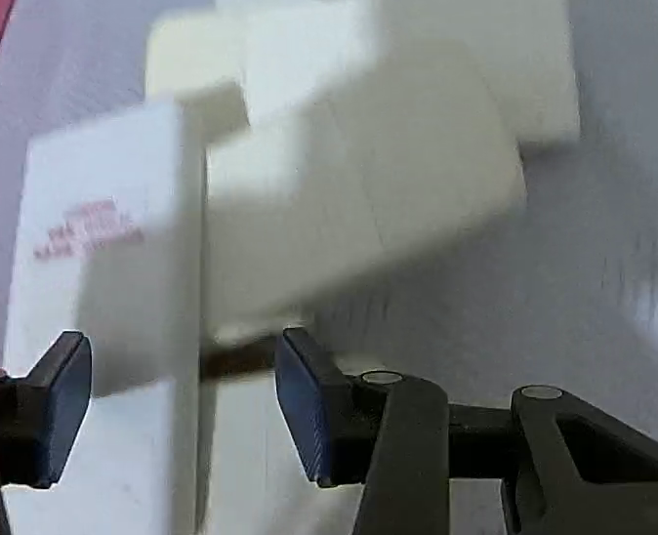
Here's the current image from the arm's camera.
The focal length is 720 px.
Estimate the distance from the camera to the point at (155, 166).
A: 529 mm
B: 308 mm
C: 179 mm
C: 179 mm
Identify whichever of the point at (258, 16) and the point at (246, 409) lies farther from the camera.
A: the point at (246, 409)
B: the point at (258, 16)
B: the point at (258, 16)
distance from camera to the point at (581, 100)?
A: 221 mm
B: 325 mm
A: 221 mm
